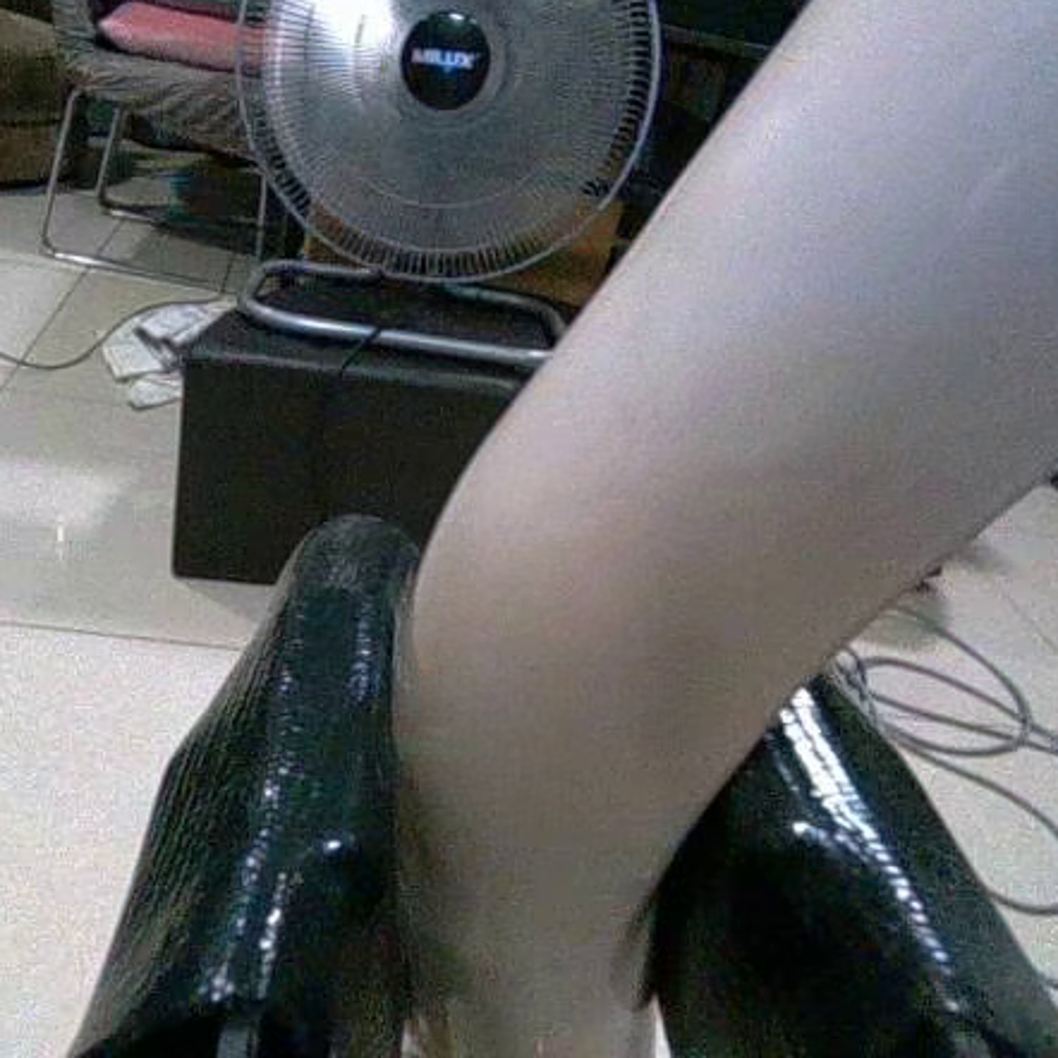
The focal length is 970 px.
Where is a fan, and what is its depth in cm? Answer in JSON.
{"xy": [444, 58], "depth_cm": 94.7}
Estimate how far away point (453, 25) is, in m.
0.95
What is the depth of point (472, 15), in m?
0.96
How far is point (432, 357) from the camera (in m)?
1.05
